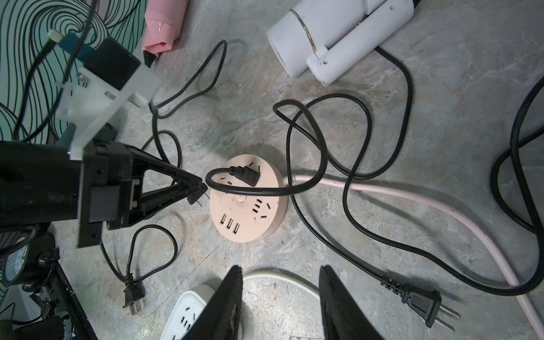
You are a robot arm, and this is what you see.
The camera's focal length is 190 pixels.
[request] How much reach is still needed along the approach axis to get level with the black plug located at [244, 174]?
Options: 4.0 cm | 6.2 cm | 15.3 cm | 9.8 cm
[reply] 15.3 cm
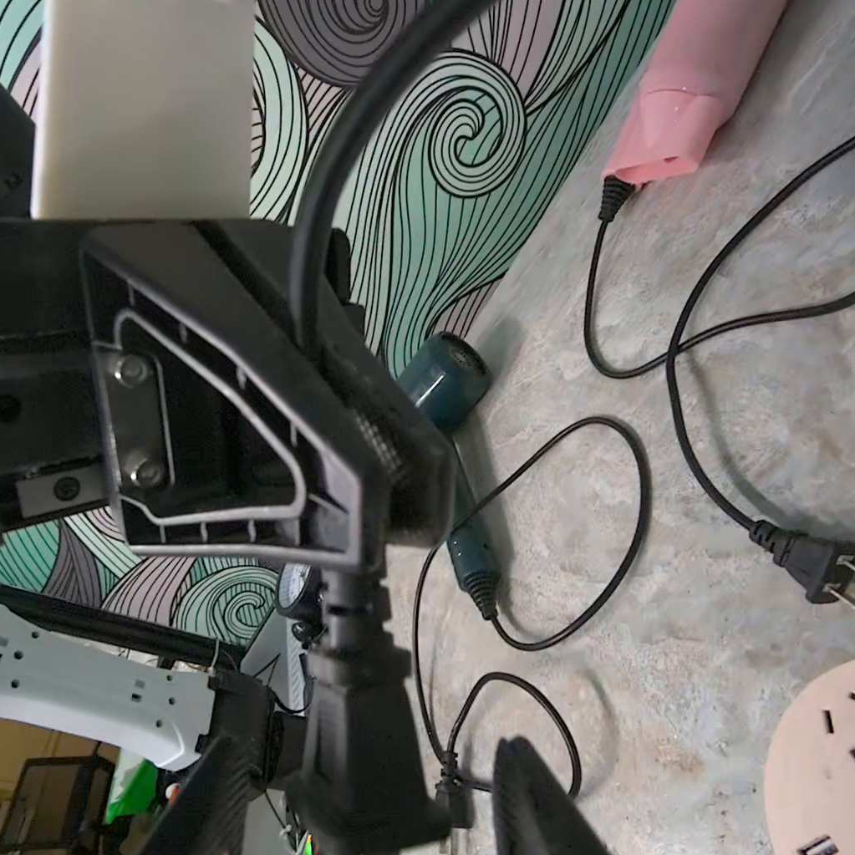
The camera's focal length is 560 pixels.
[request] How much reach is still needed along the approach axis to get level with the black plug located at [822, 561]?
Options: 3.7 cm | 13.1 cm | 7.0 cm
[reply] 13.1 cm
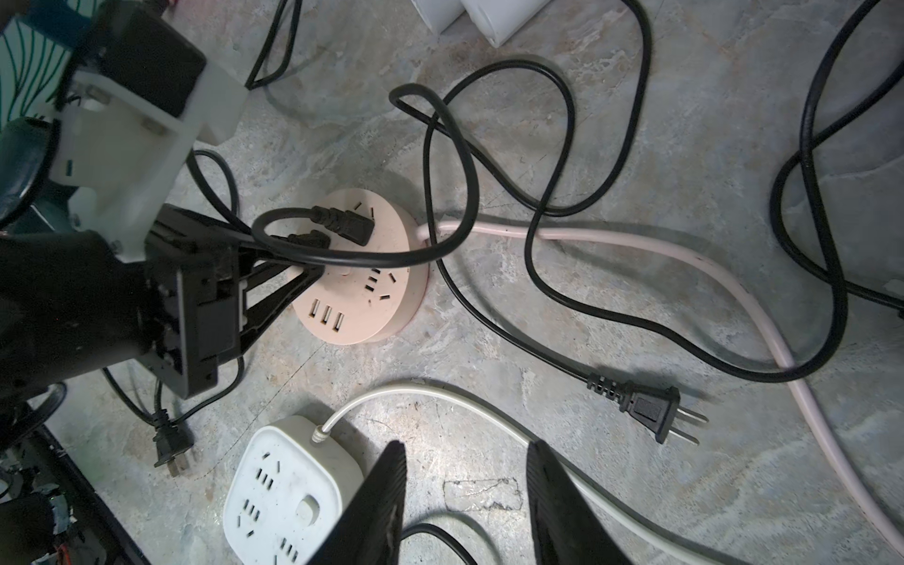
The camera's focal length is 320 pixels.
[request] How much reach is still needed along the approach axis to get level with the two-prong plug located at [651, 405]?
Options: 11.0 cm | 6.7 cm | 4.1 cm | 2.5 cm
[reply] 6.7 cm
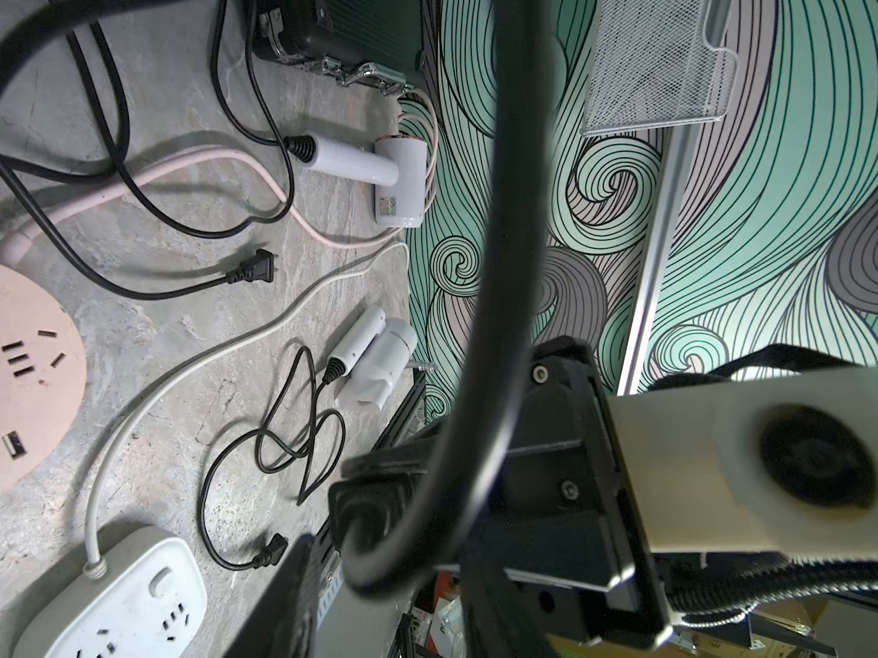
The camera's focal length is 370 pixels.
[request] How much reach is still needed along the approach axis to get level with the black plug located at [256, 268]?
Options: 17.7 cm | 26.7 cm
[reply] 26.7 cm
